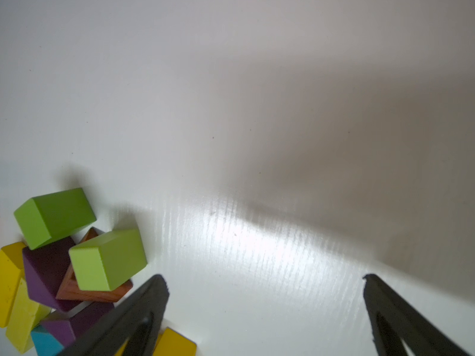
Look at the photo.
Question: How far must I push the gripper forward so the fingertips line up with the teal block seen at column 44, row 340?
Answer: ~1.6 inches

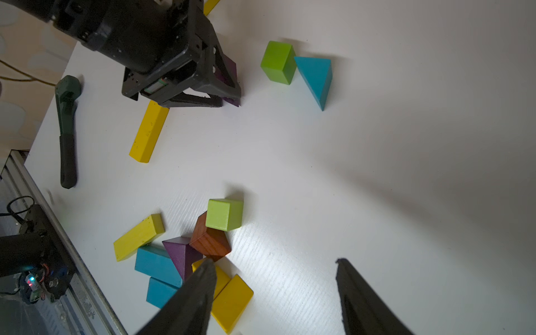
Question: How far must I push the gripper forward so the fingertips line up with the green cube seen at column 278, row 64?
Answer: ~6.7 inches

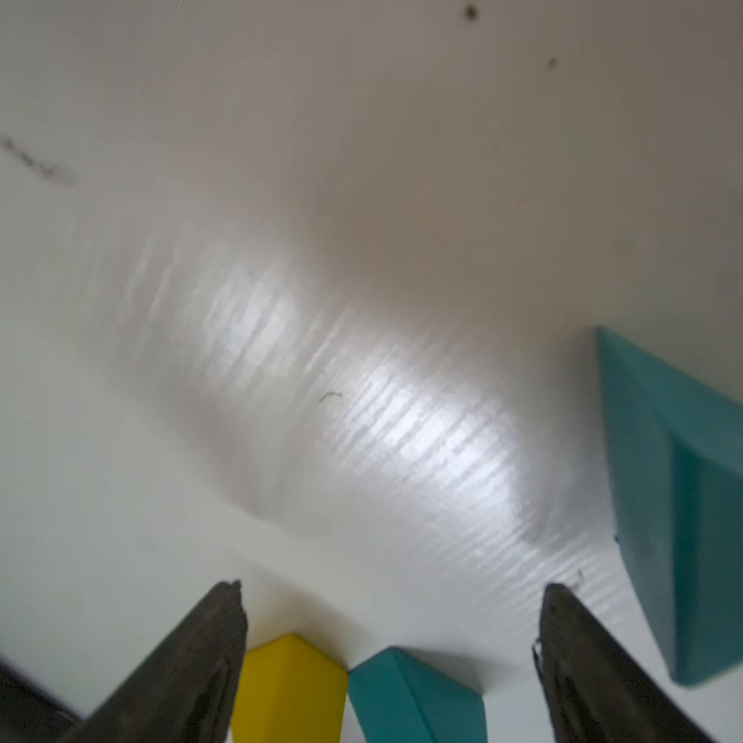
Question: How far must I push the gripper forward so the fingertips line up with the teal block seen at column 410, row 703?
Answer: ~0.3 inches

